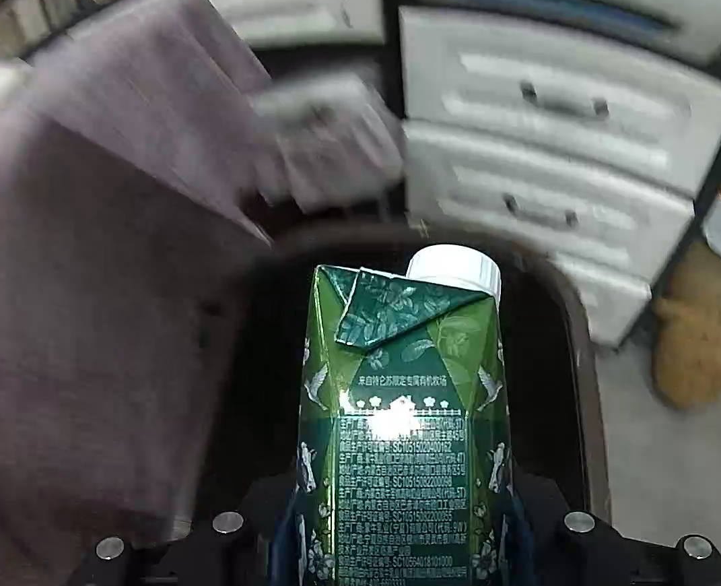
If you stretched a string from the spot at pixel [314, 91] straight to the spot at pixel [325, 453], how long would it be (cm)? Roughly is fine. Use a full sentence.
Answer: Going straight from the spot at pixel [314, 91] to the spot at pixel [325, 453] covers 60 cm.
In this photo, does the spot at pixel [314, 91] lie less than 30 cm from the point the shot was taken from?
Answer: No.
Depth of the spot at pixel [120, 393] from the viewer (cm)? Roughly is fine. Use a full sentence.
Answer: The distance between the lens and the spot at pixel [120, 393] is 16 cm.
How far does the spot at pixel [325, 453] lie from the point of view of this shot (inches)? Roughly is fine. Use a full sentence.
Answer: The spot at pixel [325, 453] sits 3 in from the camera.
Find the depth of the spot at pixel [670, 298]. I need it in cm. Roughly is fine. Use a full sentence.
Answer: The distance from the camera to the spot at pixel [670, 298] is 59 cm.
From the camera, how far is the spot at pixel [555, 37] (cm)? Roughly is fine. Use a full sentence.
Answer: From the lens, the spot at pixel [555, 37] is about 37 cm away.
